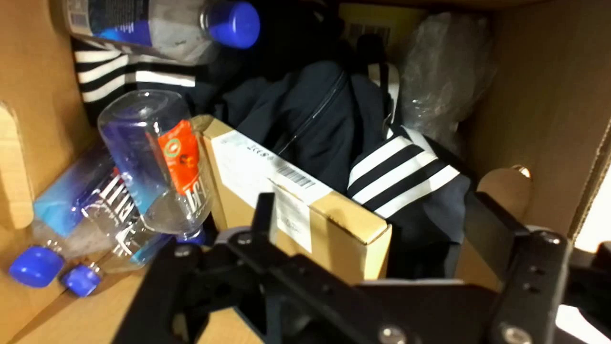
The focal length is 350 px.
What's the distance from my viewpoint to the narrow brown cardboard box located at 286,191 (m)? 0.251
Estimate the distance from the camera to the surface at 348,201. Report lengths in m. 0.236
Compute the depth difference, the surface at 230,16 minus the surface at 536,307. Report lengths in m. 0.146
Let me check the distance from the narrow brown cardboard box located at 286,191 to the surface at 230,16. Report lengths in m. 0.122
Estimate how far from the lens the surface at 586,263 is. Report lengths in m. 0.113
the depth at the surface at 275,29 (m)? 0.288
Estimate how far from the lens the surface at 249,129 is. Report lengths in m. 0.299
